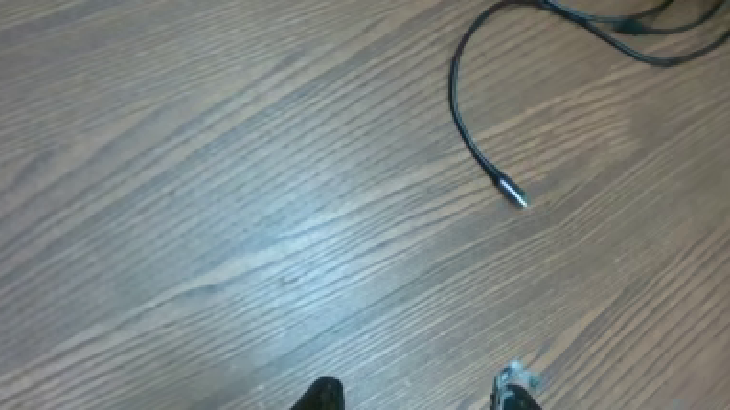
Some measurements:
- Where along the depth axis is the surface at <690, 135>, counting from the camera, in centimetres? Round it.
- roughly 52 centimetres
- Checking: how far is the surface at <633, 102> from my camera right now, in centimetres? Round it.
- roughly 52 centimetres
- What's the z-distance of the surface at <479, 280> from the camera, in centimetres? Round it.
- roughly 46 centimetres
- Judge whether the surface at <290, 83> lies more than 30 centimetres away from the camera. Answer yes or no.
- yes
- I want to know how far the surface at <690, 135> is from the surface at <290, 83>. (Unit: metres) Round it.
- roughly 0.35 metres
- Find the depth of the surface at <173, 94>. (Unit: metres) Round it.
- roughly 0.45 metres
